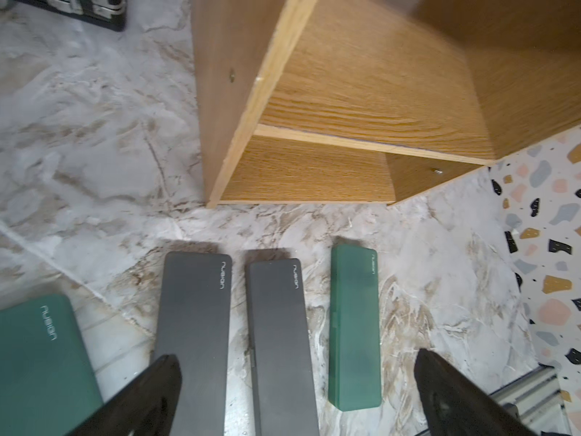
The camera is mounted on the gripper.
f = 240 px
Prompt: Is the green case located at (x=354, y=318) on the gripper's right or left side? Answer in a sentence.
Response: Pretty sure it's right.

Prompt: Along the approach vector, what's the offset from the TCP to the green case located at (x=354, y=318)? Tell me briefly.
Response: About 18.0cm along the axis.

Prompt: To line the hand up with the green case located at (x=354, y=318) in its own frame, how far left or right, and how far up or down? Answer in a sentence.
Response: Move the gripper 7.6cm to the right and 16.4cm down.

